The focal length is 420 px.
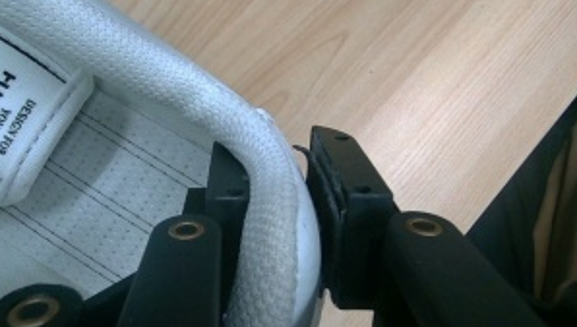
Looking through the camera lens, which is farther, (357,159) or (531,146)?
(531,146)

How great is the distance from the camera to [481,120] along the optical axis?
251mm

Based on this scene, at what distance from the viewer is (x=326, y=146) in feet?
0.345

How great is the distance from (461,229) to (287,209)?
0.187m

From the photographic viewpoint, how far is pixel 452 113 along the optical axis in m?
0.248

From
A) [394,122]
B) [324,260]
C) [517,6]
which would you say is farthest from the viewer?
[517,6]

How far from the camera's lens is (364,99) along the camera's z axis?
0.238m

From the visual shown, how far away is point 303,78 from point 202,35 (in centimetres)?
5.9

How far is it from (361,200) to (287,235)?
1.6 cm

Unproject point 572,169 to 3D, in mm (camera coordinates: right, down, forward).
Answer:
(208, 5, 327)

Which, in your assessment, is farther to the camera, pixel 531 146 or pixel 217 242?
pixel 531 146

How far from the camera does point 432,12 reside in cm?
25.1

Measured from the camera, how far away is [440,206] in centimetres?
24.2

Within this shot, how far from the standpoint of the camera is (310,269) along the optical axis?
0.267 ft

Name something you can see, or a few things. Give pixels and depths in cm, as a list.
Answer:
- padded heel collar [268, 180]: 9.0 cm

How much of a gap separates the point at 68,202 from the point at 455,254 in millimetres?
172

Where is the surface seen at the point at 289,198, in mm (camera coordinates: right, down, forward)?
(0, 7, 88)

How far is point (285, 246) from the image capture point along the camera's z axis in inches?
3.16
